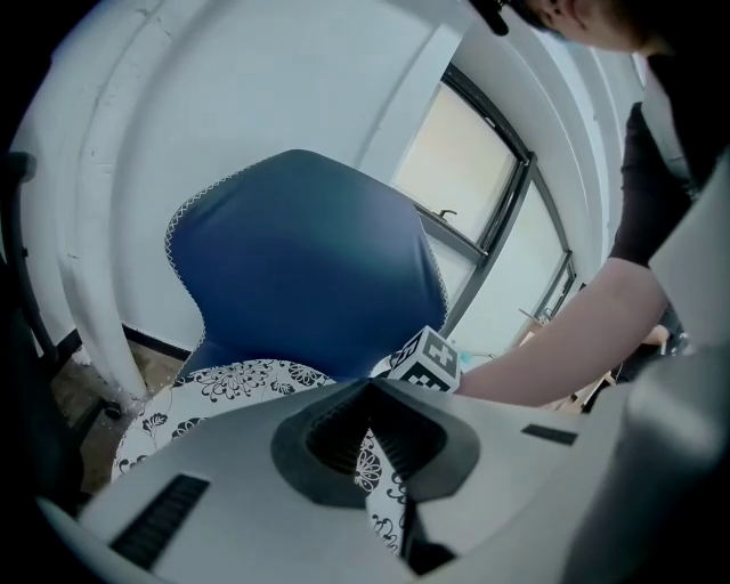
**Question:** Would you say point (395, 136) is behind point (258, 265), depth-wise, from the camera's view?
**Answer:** Yes.

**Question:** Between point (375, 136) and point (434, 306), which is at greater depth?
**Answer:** Point (375, 136).

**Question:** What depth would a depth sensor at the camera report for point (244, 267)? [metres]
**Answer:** 0.235 m.

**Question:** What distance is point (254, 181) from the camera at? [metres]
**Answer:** 0.215 m.

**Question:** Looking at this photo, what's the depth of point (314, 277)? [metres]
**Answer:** 0.273 m.

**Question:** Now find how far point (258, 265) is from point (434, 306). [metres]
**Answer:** 0.302 m.

